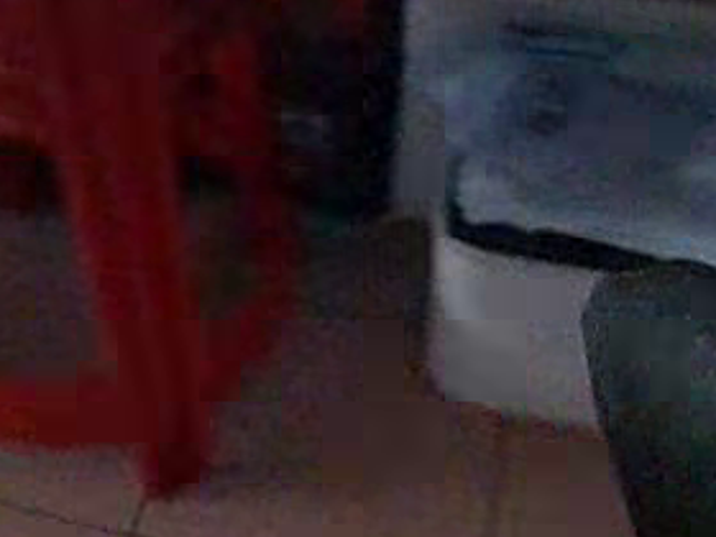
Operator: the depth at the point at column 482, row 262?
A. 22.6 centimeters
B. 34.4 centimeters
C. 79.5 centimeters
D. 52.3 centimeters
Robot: C.
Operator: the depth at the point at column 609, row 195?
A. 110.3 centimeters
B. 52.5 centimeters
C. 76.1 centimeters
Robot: C.
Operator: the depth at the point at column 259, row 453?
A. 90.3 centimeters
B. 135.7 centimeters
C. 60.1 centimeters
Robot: A.
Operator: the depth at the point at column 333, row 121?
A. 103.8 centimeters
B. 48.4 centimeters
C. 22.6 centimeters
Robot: A.
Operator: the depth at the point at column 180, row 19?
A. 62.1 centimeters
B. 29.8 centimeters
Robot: A.
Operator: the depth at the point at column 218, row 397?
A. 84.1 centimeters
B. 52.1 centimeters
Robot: A.
